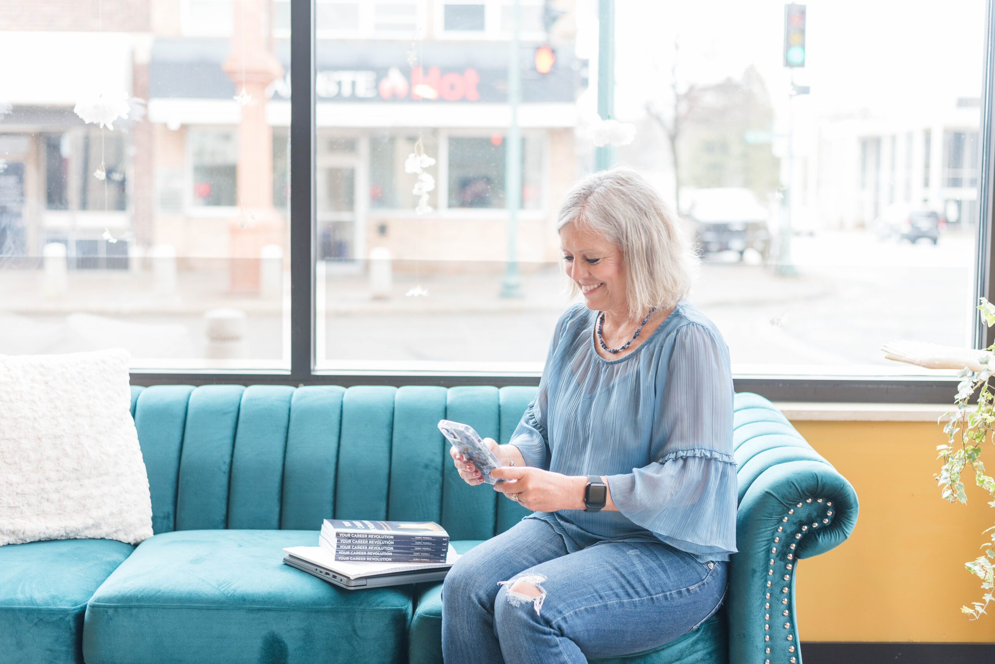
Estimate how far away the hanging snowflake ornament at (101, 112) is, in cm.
291.4
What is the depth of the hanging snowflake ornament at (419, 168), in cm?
294.5
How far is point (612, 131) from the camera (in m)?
2.936
